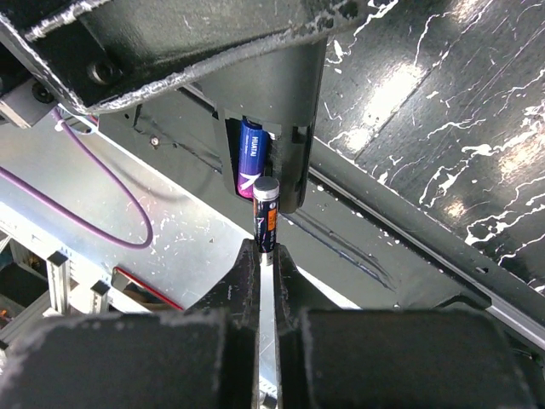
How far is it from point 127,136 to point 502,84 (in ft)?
1.275

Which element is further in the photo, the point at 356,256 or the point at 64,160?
the point at 64,160

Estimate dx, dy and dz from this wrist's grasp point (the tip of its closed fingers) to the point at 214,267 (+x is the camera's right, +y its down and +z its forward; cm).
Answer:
(-9.1, 6.9, 35.4)

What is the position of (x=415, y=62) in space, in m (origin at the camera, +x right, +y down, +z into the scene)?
(0.107, -0.112, 0.254)

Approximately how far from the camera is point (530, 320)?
355 mm

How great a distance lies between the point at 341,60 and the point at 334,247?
0.207 meters

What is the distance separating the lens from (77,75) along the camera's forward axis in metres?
0.091

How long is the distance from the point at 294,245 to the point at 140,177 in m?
0.229

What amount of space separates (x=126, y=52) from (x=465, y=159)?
27.7 cm

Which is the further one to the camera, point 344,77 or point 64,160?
point 64,160

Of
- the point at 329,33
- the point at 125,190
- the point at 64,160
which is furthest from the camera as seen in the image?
the point at 64,160

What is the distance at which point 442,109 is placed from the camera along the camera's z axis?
0.266 m

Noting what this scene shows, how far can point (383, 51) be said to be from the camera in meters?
0.257

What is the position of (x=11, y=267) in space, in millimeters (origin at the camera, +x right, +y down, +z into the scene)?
(-1943, 433, 2423)

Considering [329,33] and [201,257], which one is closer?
[329,33]

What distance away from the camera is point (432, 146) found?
0.286 m

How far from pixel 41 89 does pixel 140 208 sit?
0.370 metres

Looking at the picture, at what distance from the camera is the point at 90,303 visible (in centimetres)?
74.4

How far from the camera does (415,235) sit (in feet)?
1.154

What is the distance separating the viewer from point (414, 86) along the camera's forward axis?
26.4cm

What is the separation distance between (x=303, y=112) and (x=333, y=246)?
30.6 cm

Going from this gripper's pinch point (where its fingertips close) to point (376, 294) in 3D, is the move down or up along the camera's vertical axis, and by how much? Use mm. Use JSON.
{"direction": "down", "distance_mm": 86}

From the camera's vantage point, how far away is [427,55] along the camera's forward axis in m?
0.248

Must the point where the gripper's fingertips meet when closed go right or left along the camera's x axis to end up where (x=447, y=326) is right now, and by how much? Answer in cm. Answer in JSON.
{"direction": "right", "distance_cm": 1.9}

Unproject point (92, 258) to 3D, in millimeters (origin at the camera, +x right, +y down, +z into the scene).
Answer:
(-360, 99, 650)

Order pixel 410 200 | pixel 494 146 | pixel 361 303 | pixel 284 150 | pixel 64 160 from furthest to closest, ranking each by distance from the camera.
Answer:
pixel 64 160, pixel 361 303, pixel 410 200, pixel 494 146, pixel 284 150

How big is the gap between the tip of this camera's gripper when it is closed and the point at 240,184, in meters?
0.033
